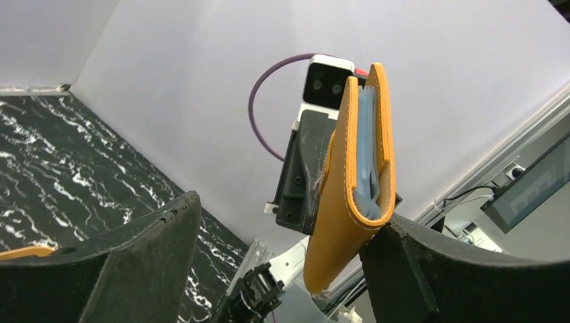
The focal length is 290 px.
Does the wallet lie on the left-hand or right-hand side of the gripper? Return JSON. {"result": "right"}
